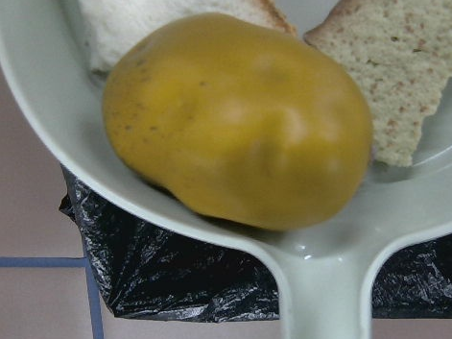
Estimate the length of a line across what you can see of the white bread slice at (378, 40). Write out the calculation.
True size ≈ 5.9 cm
Edge pixels: (332, 11), (445, 84)
Size in the image = √((445 − 332)² + (84 − 11)²) = 135 px
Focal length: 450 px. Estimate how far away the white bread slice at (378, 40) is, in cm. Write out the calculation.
Depth = focal length × true size / size in the image = 450 × 5.9 / 135 = 19.7 cm
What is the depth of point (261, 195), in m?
0.15
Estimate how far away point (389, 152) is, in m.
0.20
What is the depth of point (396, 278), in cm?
30.9
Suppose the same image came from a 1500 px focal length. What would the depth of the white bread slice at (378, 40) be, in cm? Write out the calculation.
Depth = focal length × true size / size in the image = 1500 × 5.9 / 135 = 65.6 cm
